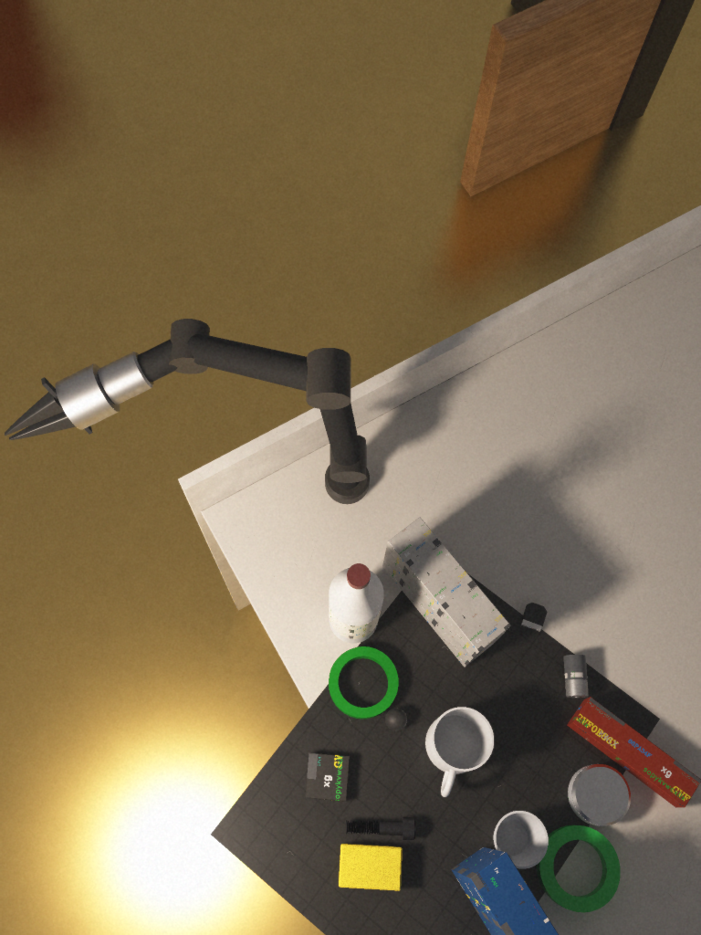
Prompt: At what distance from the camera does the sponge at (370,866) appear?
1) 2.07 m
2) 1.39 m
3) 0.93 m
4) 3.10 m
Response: 2

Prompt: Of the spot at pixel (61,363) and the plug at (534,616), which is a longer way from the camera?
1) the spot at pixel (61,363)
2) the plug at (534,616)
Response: 1

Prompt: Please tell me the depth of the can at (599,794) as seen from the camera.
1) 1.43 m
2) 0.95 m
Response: 1

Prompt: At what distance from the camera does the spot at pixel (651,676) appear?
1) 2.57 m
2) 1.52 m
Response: 2

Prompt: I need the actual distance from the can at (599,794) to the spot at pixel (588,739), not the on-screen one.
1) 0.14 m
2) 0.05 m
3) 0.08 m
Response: 3

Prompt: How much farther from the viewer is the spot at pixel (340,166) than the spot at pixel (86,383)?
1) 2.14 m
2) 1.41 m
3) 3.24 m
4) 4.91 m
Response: 2

